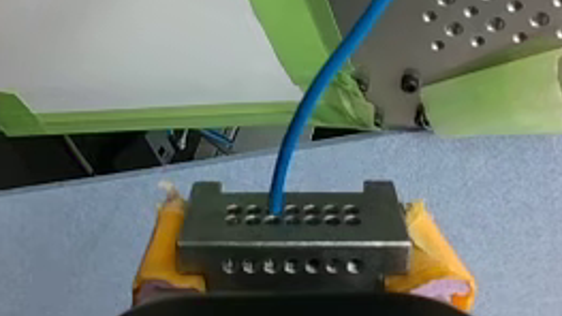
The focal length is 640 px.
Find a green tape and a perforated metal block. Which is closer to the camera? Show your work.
Green tape: at (516, 99), depth ≈ 33.8 cm
Perforated metal block: at (325, 248), depth ≈ 11.1 cm
Depths: 11.1 < 33.8
Answer: perforated metal block
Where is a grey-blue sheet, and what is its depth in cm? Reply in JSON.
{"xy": [11, 282], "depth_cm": 57.7}
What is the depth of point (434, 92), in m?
0.362
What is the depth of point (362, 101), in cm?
38.2
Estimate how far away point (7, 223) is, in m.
0.516
